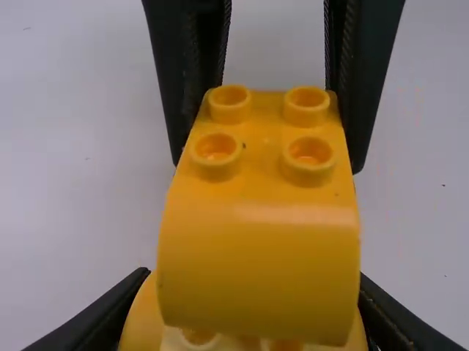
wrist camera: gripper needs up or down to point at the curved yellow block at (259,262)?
up
